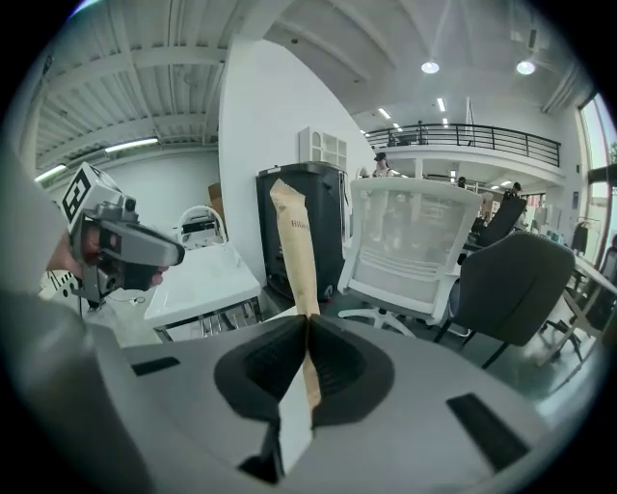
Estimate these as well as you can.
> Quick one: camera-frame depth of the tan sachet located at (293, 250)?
The tan sachet located at (293, 250) sits about 0.119 m away.
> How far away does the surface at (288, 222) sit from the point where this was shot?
Its depth is about 0.119 m.
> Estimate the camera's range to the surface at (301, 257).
Close to 0.118 m.
